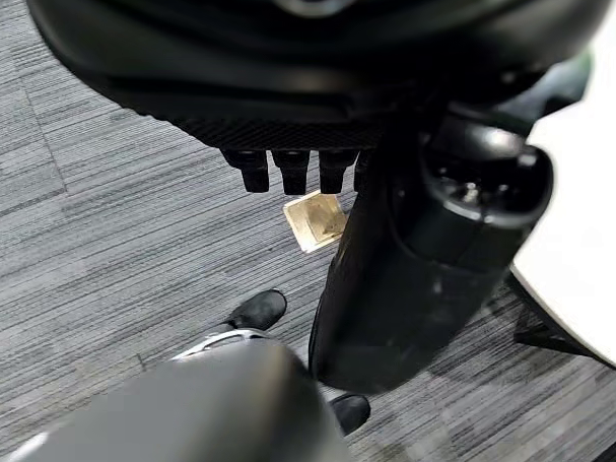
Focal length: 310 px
1. What depth would a depth sensor at the camera report for the spot at (25, 252)? Answer in m. Tell me briefly.
The depth is 0.580 m.
2. Estimate depth: the spot at (511, 381). Answer in m. Tell me briefly.
About 0.658 m.
3. distance camera the spot at (372, 340)
Answer in m. Tell me briefly.
The depth is 0.068 m.
4. Which of the spot at (32, 68) or the spot at (276, 358) is the shorter distance from the camera? Tell me briefly.
The spot at (276, 358), it seems.
5. How distant is the spot at (5, 125) from the spot at (32, 68)? Answer in m. Tell me briefly.
Estimated: 0.127 m.
6. In this picture, how far from the camera is the spot at (213, 365)? Answer in m. Tell me briefly.
That's 0.114 m.
7. What's the camera depth reading for the spot at (5, 125)? Answer in m. Tell me briefly.
Its depth is about 0.612 m.
